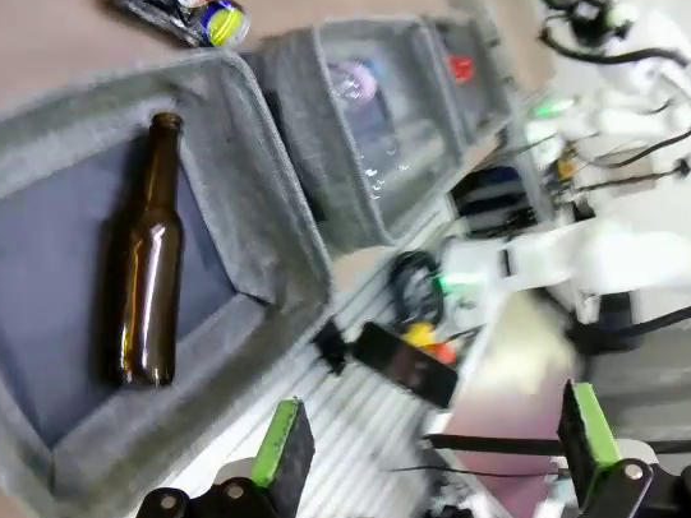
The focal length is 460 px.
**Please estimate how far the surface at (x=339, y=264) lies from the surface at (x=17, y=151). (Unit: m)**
0.341 m

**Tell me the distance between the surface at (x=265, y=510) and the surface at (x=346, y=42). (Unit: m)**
0.534 m

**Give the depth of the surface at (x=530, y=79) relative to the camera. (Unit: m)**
1.969 m

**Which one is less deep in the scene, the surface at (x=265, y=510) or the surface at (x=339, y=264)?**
The surface at (x=265, y=510)

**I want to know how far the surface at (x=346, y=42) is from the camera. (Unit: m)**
0.519 m

